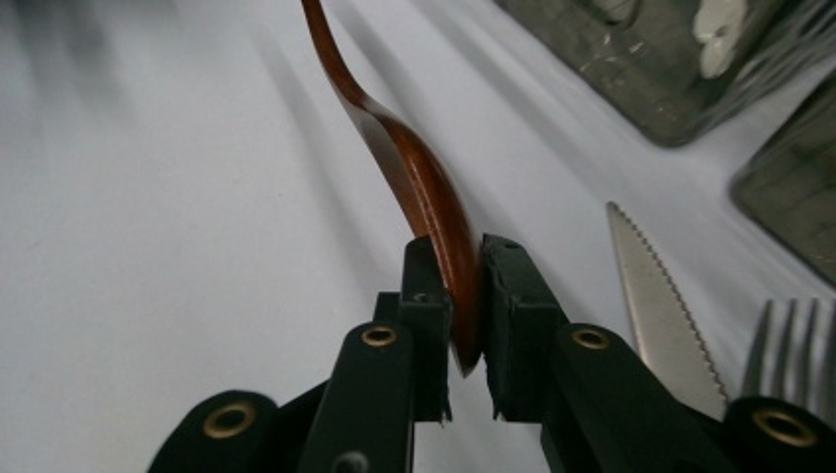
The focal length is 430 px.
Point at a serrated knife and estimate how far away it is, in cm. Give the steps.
Position in the image: (655, 304)
Endpoints: (630, 325), (682, 300)
Size in pixels = sqrt((682 - 630)^2 + (325 - 300)^2) = 58 px
True size ≈ 1.8 cm
Depth = focal length * true size / size in pixels = 430 * 1.8 / 58 = 13.3 cm
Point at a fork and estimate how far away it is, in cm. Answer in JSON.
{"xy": [787, 341], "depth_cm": 12.2}
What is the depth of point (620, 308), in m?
0.134
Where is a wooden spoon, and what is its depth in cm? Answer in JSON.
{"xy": [415, 178], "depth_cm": 9.0}
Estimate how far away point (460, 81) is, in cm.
18.4
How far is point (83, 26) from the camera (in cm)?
24.5
